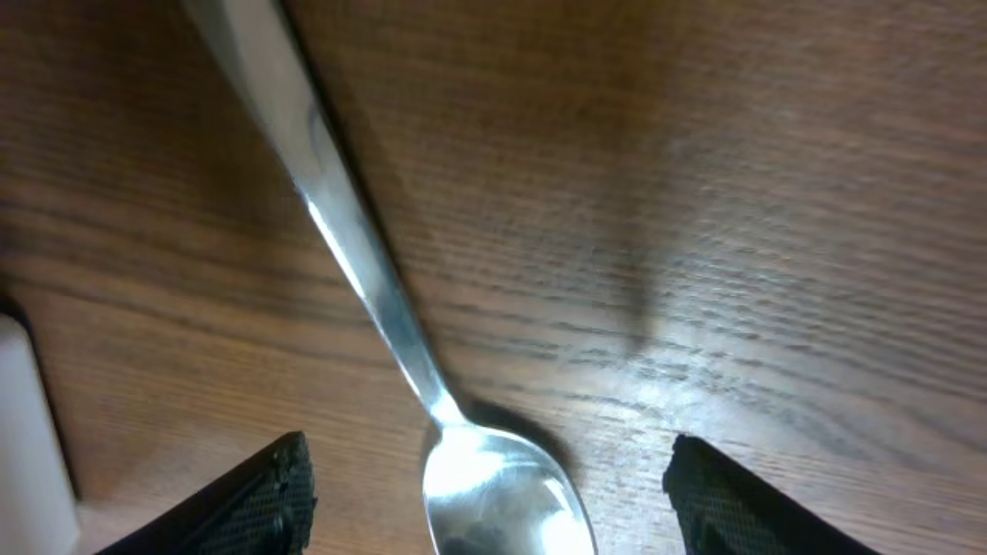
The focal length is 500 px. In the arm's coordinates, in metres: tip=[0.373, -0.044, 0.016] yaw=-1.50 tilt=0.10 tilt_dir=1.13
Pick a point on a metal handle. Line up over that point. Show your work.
Metal handle: at (244, 30)
Spot straight below the gripper: (497, 383)
Offset right in the picture: about -0.047 m
Offset up in the picture: about 0.075 m
Picture right, in the arm's axes = (cos(yaw), sin(yaw)) = (cos(-1.50), sin(-1.50)) = (0.071, -0.997)
Picture up, in the arm's axes = (-sin(yaw), cos(yaw)) = (0.997, 0.071)
Move = offset right * picture right + offset up * picture up = -0.047 * (0.071, -0.997) + 0.075 * (0.997, 0.071) = (0.071, 0.052) m
New position = tip + move = (0.373, -0.044) + (0.071, 0.052) = (0.444, 0.008) m
Distance to move = sqrt(0.071^2 + 0.052^2) = 0.088 m
Lined up already (within 0.02 m)? 0.088 >= 0.02, so no
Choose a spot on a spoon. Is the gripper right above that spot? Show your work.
Spoon: at (505, 509)
Spot straight below the gripper: (497, 383)
Offset right in the picture: about 0.002 m
Offset up in the picture: about -0.037 m
Picture right, in the arm's axes = (cos(yaw), sin(yaw)) = (cos(-1.50), sin(-1.50)) = (0.071, -0.997)
Picture up, in the arm's axes = (-sin(yaw), cos(yaw)) = (0.997, 0.071)
Move = offset right * picture right + offset up * picture up = 0.002 * (0.071, -0.997) + (-0.037) * (0.997, 0.071) = (-0.037, -0.005) m
New position = tip + move = (0.373, -0.044) + (-0.037, -0.005) = (0.336, -0.049) m
Distance to move = sqrt((-0.037)^2 + (-0.005)^2) = 0.037 m
Lined up (within 0.02 m)? 0.037 >= 0.02, so no
